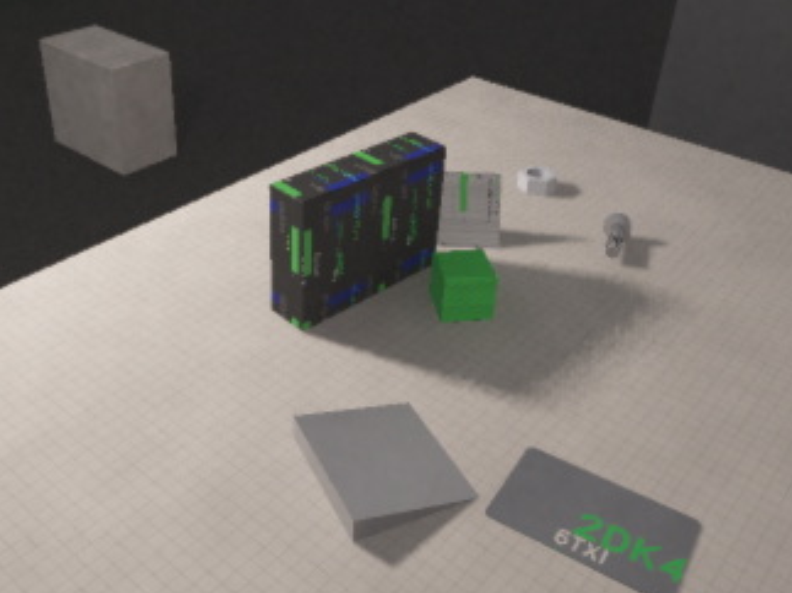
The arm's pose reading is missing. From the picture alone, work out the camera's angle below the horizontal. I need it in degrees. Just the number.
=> 35
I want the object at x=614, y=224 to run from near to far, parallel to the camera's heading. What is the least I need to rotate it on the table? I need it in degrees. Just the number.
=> 15
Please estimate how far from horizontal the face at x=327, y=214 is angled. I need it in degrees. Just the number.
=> 90
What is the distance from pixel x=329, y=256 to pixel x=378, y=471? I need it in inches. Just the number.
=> 5.5
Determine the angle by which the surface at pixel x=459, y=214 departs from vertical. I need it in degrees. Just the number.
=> 33
